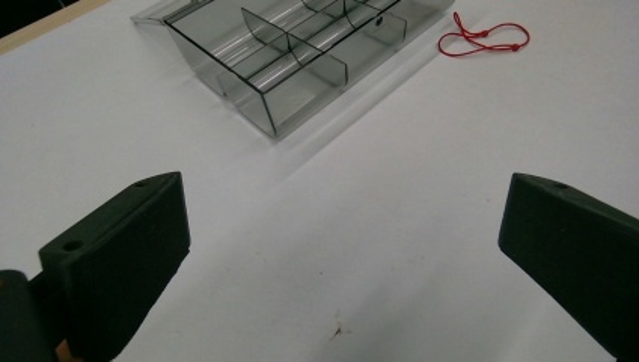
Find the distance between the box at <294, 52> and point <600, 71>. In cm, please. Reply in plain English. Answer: About 21.3 cm, straight-line.
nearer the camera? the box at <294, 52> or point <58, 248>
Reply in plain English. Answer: I'd say point <58, 248>.
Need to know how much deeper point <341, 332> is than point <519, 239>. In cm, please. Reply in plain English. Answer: The gap is 6.1 cm.
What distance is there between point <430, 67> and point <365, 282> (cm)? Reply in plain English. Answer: Around 16.3 cm, point to point.
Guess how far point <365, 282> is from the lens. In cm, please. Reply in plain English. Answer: Looks like 15.9 cm.
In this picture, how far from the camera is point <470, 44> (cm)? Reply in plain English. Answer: Roughly 24.4 cm from the viewpoint.
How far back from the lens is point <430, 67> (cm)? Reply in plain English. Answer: The camera is 23.5 cm from point <430, 67>.
